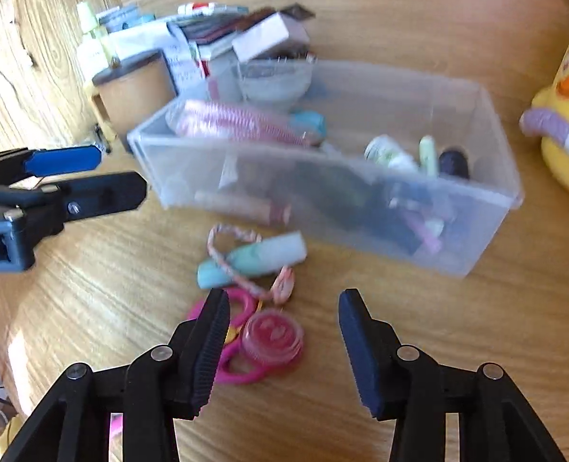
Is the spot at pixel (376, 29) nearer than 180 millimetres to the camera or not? Nope.
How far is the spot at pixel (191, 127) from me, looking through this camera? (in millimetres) About 182 millimetres.
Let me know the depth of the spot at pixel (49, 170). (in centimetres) About 15.1 centimetres.
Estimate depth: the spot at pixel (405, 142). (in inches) About 10.6 inches.
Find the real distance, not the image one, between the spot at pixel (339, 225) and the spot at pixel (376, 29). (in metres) About 0.274 metres.
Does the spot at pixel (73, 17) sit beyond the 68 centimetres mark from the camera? Nope.
